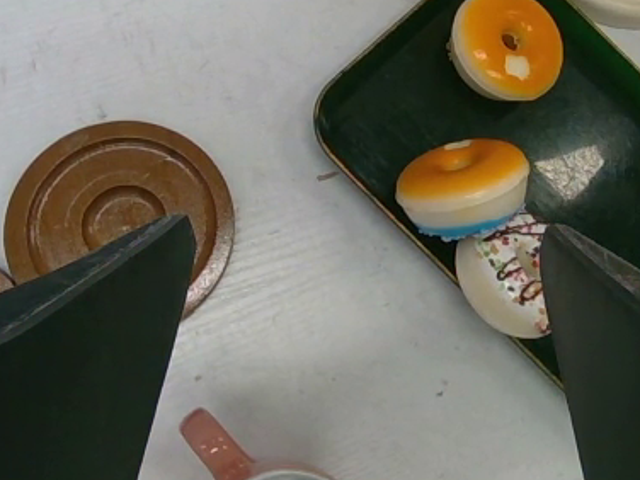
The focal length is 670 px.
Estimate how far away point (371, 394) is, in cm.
34.7
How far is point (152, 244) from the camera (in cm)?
12.6
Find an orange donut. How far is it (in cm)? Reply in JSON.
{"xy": [508, 45], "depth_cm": 38.8}
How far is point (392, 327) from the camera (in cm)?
35.9
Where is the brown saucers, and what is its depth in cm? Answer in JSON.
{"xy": [120, 211], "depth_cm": 33.7}
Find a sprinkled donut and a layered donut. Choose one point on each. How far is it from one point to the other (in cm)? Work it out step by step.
Sprinkled donut: at (509, 276), depth ≈ 32.6 cm
Layered donut: at (462, 186), depth ≈ 32.6 cm
Difference across the image ≈ 5.0 cm
Depth difference = 32.6 - 32.6 = 0.0 cm
Straight-line distance = √(difference across the image² + depth difference²) = √(5.0² + 0.0²) = 5.0 cm
